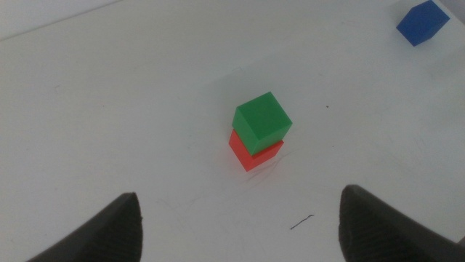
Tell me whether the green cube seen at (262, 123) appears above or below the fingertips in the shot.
Above.
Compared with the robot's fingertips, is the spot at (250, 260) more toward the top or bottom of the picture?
Bottom.
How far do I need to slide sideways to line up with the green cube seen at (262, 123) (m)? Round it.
0.03 meters right.
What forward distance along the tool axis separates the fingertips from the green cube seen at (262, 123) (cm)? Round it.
26 centimeters.
